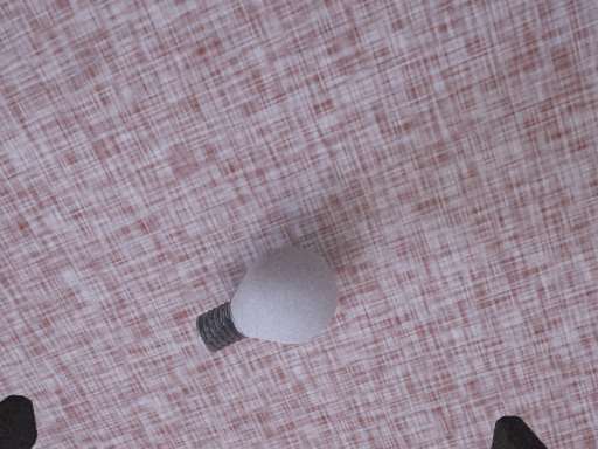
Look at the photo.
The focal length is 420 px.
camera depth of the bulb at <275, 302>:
149 mm
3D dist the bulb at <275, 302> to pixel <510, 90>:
121 mm
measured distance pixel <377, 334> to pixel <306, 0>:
142 mm
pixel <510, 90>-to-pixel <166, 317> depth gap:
31 mm
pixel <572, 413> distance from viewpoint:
197 mm
